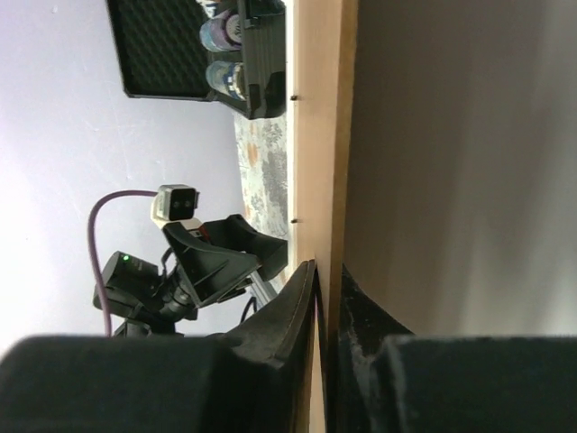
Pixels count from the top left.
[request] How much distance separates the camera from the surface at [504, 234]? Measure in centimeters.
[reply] 17.7 centimeters
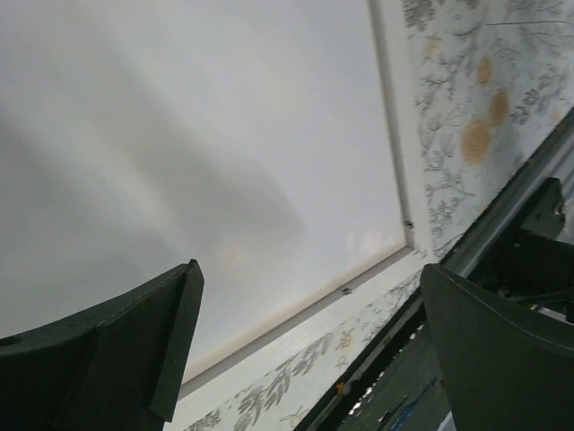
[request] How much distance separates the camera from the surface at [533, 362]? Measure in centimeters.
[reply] 6.9 centimeters
